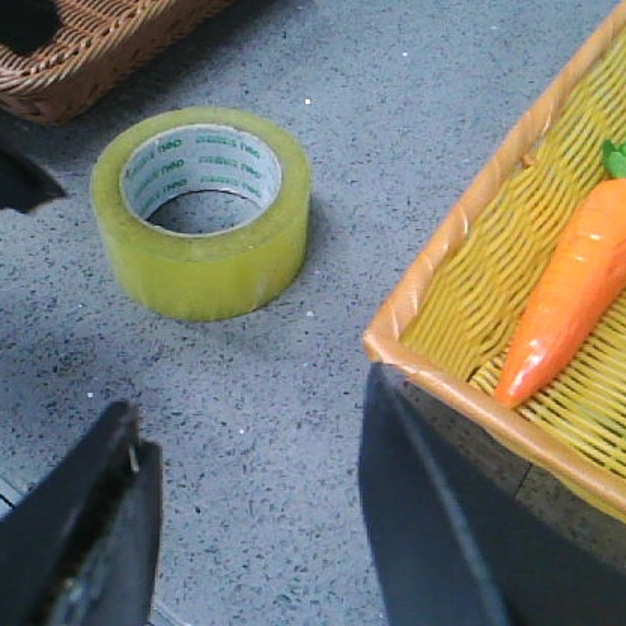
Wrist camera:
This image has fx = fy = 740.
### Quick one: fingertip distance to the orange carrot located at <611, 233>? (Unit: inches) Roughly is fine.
11 inches from the fingertips.

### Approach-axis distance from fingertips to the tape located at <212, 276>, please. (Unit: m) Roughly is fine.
0.22 meters from the fingertips.

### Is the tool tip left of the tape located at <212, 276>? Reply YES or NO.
NO

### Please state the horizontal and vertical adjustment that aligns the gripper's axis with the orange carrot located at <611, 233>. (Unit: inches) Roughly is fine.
Go 7 inches right and 2 inches down.

